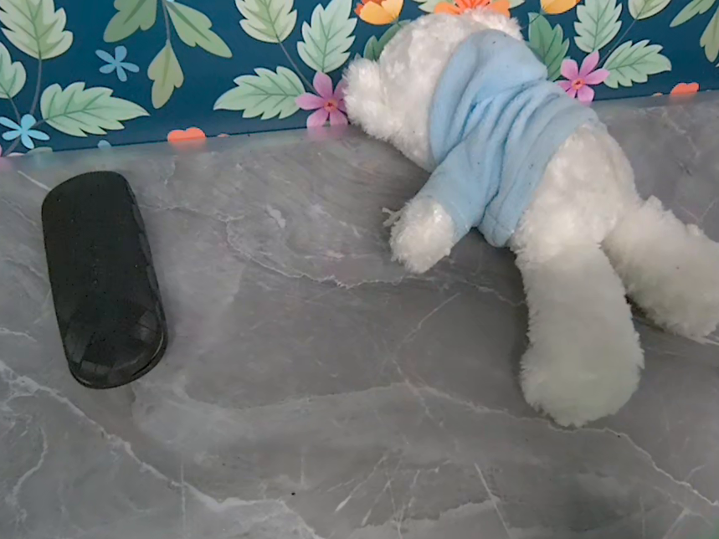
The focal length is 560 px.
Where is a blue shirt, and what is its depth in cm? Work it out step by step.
Location: (503, 116)
Edge pixels: (439, 202), (542, 62)
Size in pixels = √((542 - 439)² + (202 - 62)²) = 174 px
Actual size ≈ 11.7 cm
Distance = focal length · actual size / size in pixels = 560 · 11.7 / 174 = 37.7 cm
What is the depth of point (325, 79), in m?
0.48
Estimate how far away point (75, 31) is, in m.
0.41
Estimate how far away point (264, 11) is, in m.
0.43
